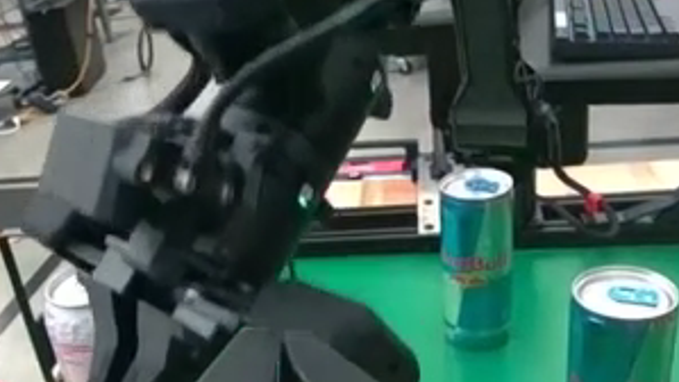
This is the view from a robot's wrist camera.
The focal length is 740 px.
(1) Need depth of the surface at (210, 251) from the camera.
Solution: 264mm
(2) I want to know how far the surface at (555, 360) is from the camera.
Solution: 584mm
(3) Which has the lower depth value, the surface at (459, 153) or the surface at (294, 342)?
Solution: the surface at (294, 342)
